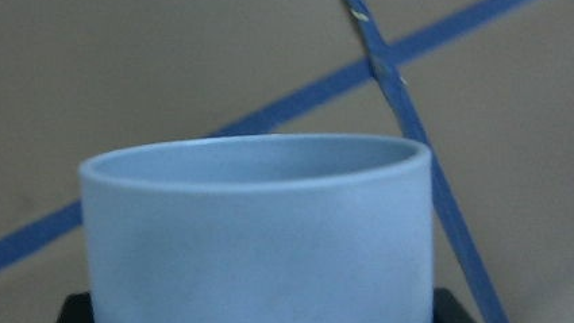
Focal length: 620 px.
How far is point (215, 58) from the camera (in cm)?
22.8
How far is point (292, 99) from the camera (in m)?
0.233
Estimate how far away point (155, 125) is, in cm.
22.3
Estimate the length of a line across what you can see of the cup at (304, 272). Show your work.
True size ≈ 7.7 cm
Edges: (89, 272), (431, 272)
Size in pixels = 431 − 89 = 342 px
